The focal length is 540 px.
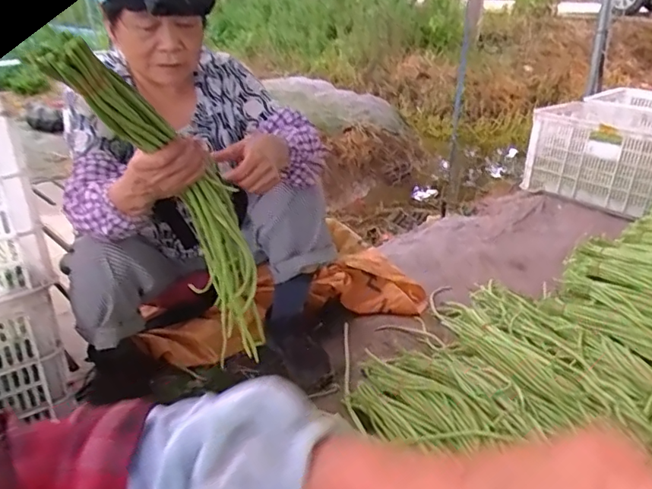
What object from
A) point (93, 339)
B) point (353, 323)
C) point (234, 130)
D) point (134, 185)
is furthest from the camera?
point (353, 323)

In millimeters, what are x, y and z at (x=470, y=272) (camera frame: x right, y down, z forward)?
(461, 88, 1707)

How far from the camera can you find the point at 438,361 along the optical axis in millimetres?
1041

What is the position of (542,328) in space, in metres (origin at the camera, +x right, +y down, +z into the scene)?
(0.476, 0.185, 1.180)

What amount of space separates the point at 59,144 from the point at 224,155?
6.090 ft

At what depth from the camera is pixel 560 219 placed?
190.1 centimetres

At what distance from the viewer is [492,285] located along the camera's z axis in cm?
137.4

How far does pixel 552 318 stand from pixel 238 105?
823mm

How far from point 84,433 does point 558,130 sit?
2.203 meters

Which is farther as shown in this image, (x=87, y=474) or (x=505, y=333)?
(x=505, y=333)

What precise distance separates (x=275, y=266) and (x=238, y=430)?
0.931 metres

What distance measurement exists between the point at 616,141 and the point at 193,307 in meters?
1.576

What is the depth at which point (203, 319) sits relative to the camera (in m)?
1.209

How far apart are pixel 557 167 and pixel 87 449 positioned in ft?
6.871

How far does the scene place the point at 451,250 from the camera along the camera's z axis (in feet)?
6.030

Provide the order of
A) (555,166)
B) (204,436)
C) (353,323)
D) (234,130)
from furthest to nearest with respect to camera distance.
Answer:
(555,166) → (353,323) → (234,130) → (204,436)

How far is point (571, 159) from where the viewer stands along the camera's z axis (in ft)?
6.604

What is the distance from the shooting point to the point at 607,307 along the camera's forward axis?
3.924 ft

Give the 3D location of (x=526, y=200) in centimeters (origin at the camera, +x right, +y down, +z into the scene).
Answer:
(79.7, -17.6, 212.6)

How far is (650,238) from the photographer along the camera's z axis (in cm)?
141.3

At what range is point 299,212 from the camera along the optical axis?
3.586ft

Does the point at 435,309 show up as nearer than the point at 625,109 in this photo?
Yes
